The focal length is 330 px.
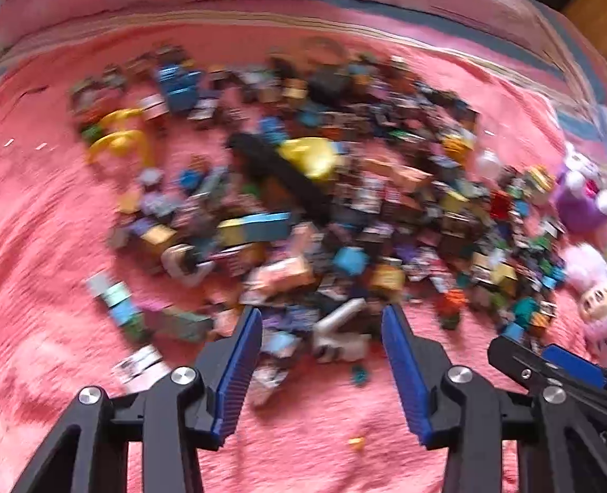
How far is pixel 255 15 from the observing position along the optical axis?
0.486m

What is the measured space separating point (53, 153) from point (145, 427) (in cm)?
43.6

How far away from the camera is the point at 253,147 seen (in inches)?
12.89

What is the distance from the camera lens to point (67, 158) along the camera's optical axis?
0.333 m

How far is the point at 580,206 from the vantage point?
383 mm

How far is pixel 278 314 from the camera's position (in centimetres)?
28.8

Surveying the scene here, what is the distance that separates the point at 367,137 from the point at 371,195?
11.7 cm

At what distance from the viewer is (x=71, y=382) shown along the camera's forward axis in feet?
0.770

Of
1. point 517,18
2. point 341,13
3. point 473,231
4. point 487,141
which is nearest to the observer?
point 473,231

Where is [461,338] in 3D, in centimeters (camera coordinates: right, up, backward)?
(17.4, -10.3, -32.1)

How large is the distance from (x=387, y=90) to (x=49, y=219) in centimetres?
48.8

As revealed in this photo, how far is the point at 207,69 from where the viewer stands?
41.3 centimetres

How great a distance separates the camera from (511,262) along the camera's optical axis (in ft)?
1.116

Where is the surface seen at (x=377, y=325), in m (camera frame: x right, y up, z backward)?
(0.070, -0.076, -0.299)

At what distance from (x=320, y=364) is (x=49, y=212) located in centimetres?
34.7

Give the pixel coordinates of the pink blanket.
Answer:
[12, 273]

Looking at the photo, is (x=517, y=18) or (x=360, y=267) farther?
(x=517, y=18)

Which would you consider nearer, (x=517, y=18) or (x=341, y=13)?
(x=341, y=13)
